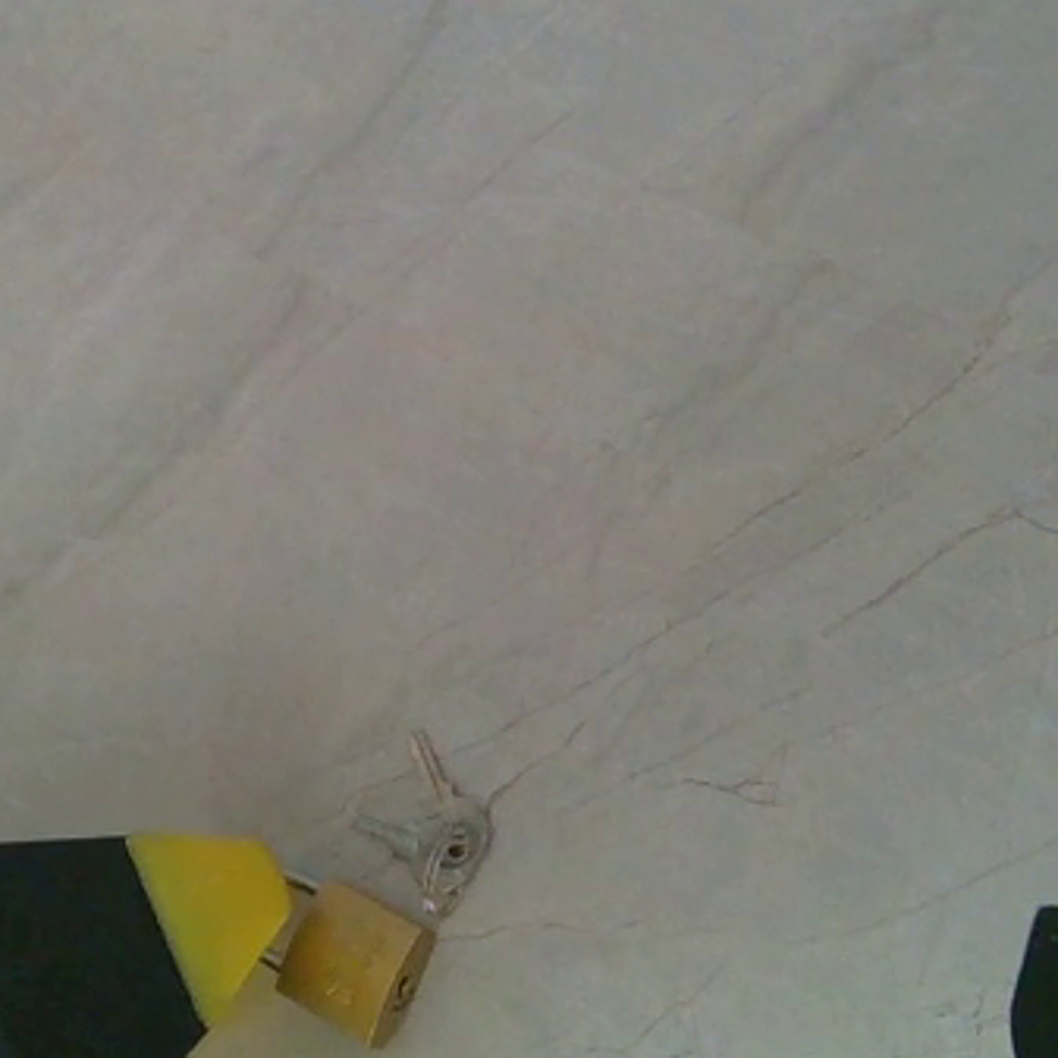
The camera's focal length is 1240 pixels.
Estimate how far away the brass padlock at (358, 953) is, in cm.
24.0
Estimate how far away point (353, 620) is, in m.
0.283
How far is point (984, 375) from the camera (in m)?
0.221
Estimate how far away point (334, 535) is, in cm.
29.4
